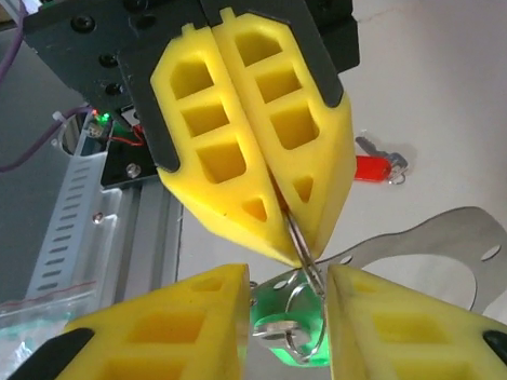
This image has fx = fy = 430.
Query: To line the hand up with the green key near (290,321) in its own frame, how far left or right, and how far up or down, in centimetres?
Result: Move 0.1 cm to the right and 2.3 cm down.
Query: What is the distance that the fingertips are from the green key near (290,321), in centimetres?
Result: Distance is 2.4 cm.
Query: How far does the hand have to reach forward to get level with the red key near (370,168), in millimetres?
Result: 216 mm in the pointing direction.
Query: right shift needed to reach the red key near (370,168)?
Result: Yes
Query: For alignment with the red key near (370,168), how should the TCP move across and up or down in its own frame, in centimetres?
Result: Aligning the claw with the red key near (370,168) in the gripper's own frame takes 6.5 cm to the right and 10.3 cm down.
